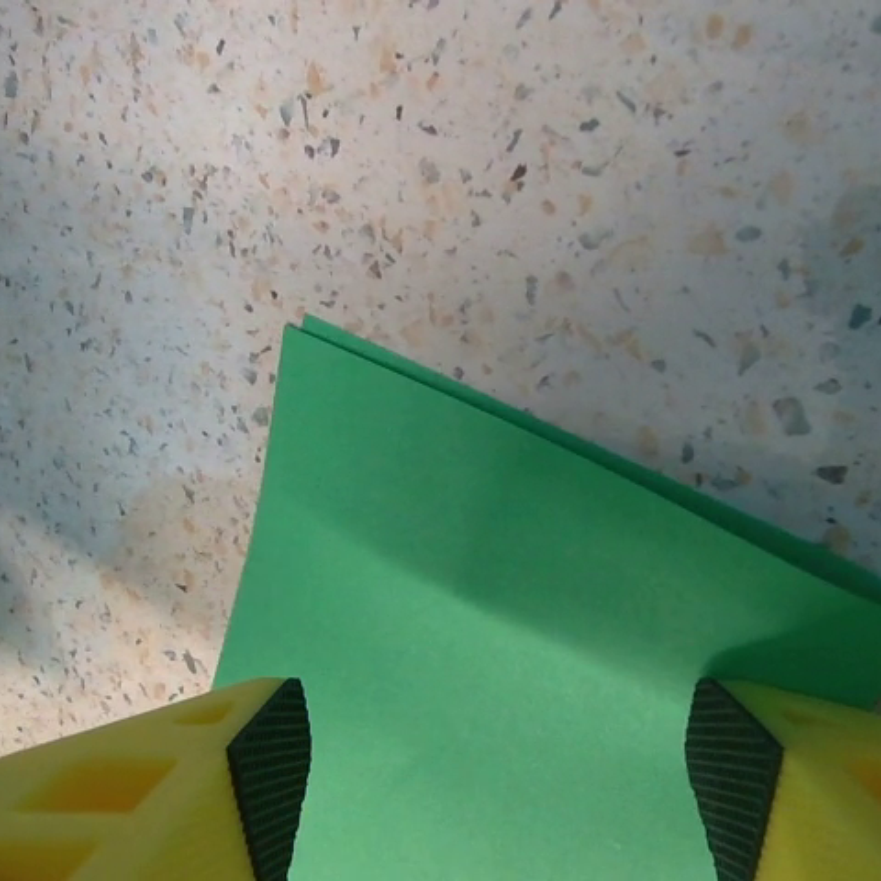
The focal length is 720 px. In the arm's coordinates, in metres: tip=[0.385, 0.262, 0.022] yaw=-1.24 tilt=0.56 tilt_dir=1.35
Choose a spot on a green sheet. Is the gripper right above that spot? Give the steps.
Green sheet: at (498, 604)
Where the gripper would land: (538, 677)
Gap right in the picture ≈ -0.006 m
Gap up in the picture ≈ 0.010 m
Picture right, in the arm's axes = (cos(yaw), sin(yaw)) = (cos(-1.24), sin(-1.24)) = (0.325, -0.946)
Picture up, in the arm's axes = (-sin(yaw), cos(yaw)) = (0.946, 0.325)
Move = gap right × picture right + gap up × picture up = -0.006 × (0.325, -0.946) + 0.010 × (0.946, 0.325) = (0.008, 0.009) m
New position = tip + move = (0.385, 0.262) + (0.008, 0.009) = (0.393, 0.271) m
Distance to move = √(0.008² + 0.009²) = 0.012 m
Lined up (within 0.02 m)? 0.012 < 0.02, so yes
